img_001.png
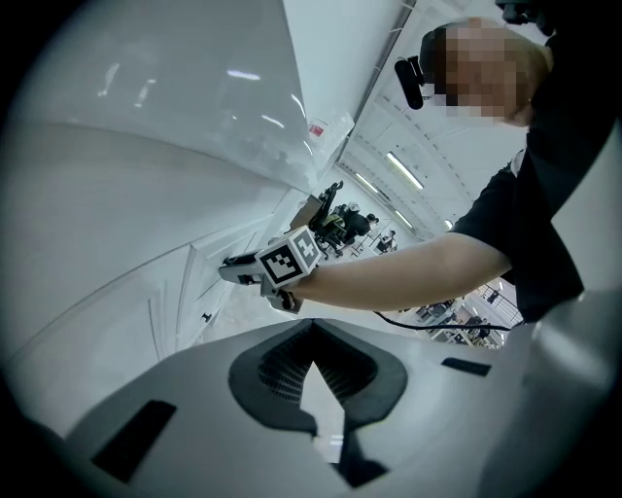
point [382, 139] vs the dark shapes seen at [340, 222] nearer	The dark shapes seen at [340, 222]
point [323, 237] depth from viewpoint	2.42 m
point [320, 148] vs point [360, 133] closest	Point [320, 148]
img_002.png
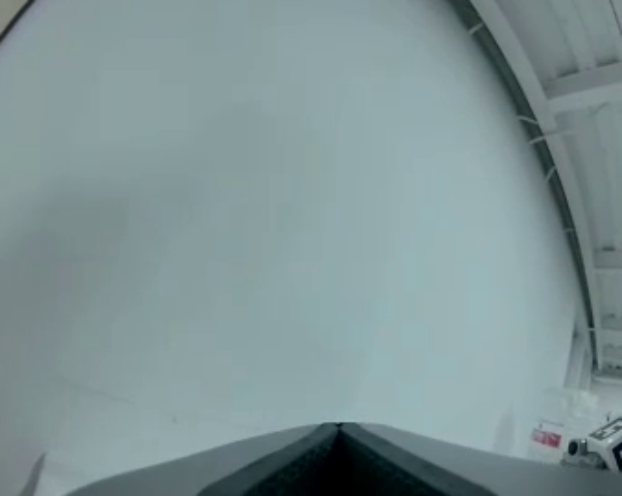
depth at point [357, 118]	0.66 m
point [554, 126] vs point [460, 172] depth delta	0.35 m
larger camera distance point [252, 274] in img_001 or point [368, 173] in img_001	Point [368, 173] in img_001
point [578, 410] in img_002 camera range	0.73 m
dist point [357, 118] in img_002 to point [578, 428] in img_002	1.44 m
